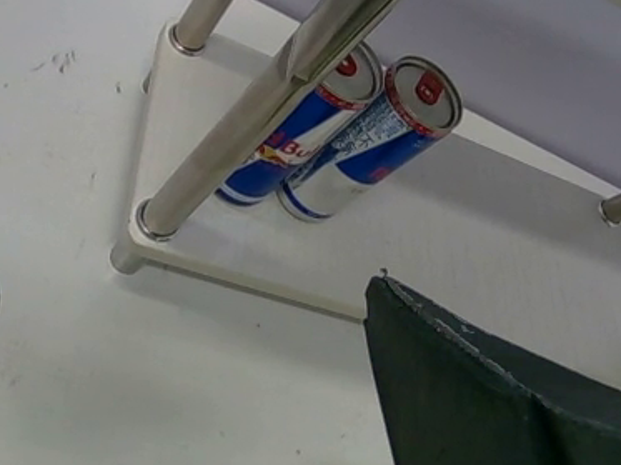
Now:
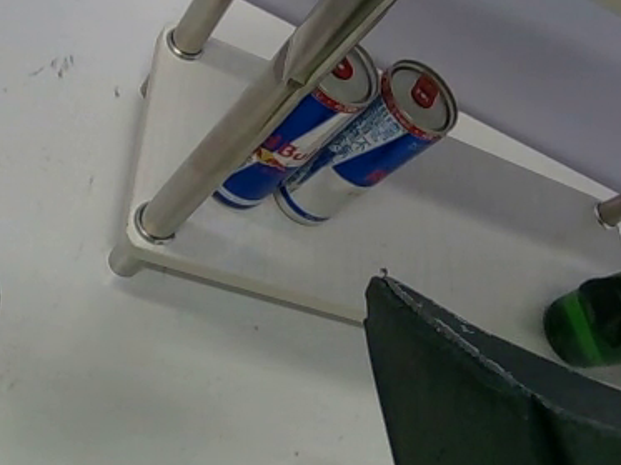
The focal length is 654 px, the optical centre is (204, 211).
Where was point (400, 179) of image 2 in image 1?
[404, 176]
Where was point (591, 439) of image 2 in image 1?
on the gripper
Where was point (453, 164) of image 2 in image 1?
[457, 161]
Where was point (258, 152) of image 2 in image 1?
[261, 149]
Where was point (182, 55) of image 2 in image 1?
[184, 51]
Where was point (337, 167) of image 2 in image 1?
[340, 164]
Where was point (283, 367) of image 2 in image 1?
[285, 365]
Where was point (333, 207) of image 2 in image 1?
[336, 204]
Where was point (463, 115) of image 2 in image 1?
[468, 112]
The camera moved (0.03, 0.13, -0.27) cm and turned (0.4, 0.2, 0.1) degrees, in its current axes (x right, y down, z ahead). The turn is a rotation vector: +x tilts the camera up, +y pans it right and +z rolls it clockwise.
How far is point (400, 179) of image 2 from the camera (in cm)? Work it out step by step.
Same point in image 1: (404, 176)
Lens distortion: small
Without the rotation = (404, 176) rotated by (-0.4, -0.2, -0.1) degrees = (401, 180)
Parallax in x = 401 − 400 = 1 px, too small to triangulate
Estimated depth ≈ 54.0 cm
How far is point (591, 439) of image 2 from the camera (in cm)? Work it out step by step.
Same point in image 1: it moves with the camera, so can't triangulate
Estimated depth ≈ 6.2 cm
